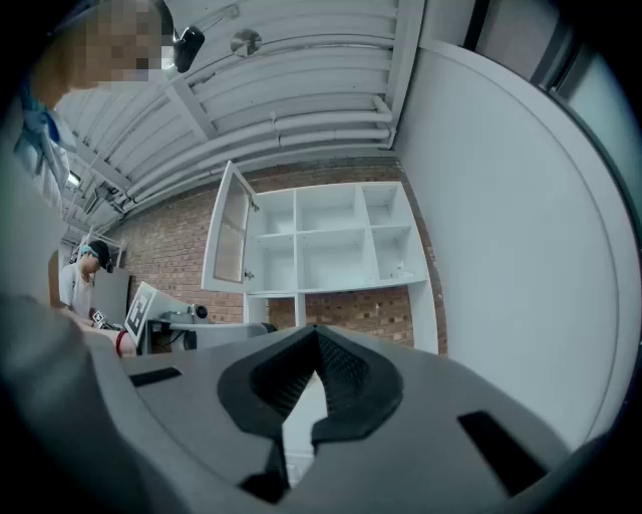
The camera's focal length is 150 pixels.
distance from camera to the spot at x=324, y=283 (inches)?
Around 39.0in.
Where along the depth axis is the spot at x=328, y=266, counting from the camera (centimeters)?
Around 102.0cm.
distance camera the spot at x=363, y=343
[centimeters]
Around 7.9cm.
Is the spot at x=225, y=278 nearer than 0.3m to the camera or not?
Nope.
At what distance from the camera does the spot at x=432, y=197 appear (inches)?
Around 38.2in.
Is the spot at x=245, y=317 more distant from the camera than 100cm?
Nope.
